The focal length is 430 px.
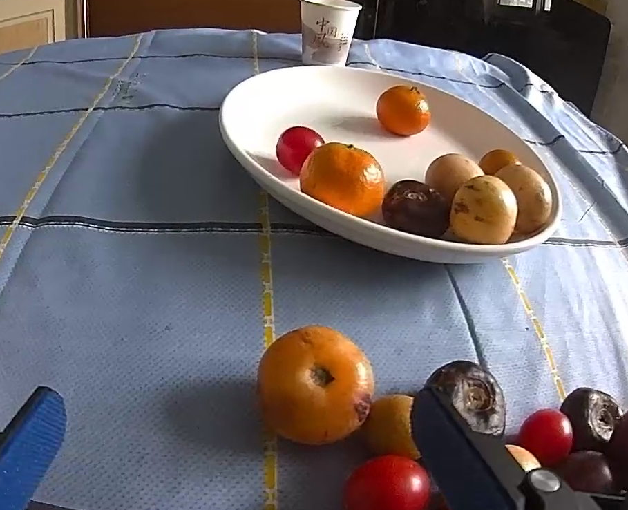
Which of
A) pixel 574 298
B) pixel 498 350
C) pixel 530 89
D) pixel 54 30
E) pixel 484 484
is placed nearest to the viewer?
pixel 484 484

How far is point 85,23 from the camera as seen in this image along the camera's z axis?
3.184 feet

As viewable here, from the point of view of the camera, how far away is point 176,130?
31.9 centimetres

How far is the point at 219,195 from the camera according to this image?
26.1cm

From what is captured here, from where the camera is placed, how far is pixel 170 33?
1.695 feet

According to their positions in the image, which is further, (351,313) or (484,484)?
(351,313)

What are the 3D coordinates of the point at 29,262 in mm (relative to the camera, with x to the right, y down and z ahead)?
(-156, 3, 197)

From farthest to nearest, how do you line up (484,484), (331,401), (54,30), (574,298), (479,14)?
(479,14)
(54,30)
(574,298)
(331,401)
(484,484)

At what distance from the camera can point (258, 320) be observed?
0.197 meters

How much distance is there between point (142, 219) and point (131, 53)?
0.346 metres

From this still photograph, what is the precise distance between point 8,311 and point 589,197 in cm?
48.2

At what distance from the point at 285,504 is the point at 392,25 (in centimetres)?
129.3

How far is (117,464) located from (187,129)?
10.33 inches

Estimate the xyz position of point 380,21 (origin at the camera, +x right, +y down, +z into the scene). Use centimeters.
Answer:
(22.4, -69.2, 112.6)

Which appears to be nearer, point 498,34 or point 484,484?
point 484,484

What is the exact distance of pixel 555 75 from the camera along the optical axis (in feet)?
4.196

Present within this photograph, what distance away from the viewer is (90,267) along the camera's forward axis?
0.202 meters

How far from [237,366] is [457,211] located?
0.468ft

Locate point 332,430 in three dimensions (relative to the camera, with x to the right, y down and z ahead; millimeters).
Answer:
(8, 61, 140)

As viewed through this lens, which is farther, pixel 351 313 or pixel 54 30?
pixel 54 30

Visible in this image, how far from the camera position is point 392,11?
3.634 feet

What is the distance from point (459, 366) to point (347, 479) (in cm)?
7.0

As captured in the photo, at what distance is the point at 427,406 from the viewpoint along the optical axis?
10.5cm
